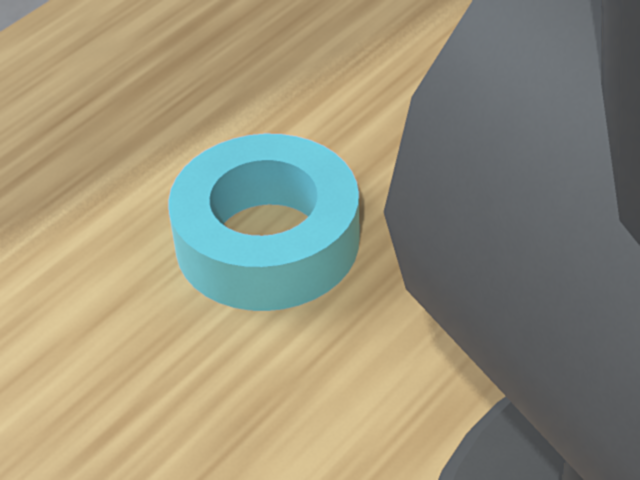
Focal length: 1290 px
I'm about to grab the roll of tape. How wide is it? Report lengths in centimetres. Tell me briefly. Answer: Approximately 5.4 cm.
